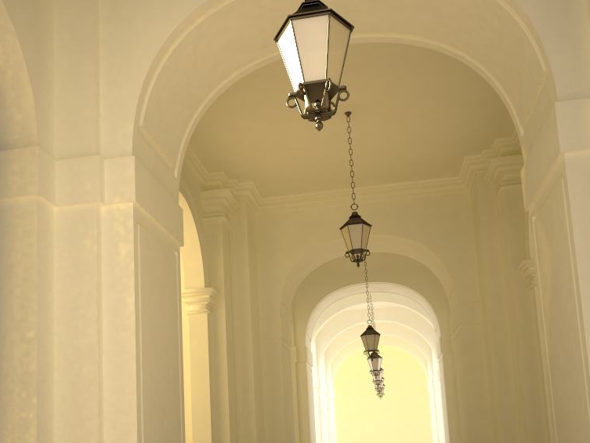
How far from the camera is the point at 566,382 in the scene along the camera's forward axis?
5.84m

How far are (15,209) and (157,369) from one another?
73.8 inches

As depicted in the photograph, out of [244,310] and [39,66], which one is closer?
[39,66]

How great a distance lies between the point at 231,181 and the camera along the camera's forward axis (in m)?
13.8

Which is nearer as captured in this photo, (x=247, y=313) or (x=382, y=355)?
(x=247, y=313)

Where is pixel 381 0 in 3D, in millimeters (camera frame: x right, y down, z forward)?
(817, -2089, 7152)

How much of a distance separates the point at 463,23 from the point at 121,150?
3.46 metres

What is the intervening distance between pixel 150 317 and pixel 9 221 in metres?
1.47

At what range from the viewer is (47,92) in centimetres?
632

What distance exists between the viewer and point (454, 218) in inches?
568

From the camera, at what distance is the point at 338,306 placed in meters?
24.1

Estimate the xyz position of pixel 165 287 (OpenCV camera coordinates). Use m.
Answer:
(-1.29, 0.65, 6.78)

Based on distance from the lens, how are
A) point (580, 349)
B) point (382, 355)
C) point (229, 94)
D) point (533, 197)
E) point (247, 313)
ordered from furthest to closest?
point (382, 355) > point (247, 313) > point (229, 94) > point (533, 197) > point (580, 349)

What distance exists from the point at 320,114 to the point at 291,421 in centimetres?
1122

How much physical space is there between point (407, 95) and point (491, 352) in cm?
497

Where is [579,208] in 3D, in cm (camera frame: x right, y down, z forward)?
(221, -9, 559)

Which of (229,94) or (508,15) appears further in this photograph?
(229,94)

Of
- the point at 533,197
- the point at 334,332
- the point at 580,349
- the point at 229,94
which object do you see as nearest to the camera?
the point at 580,349

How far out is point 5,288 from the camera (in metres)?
5.63

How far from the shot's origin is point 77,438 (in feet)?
17.9

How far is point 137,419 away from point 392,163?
9.10m

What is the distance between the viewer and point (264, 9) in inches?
279

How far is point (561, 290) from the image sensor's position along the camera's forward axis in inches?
234
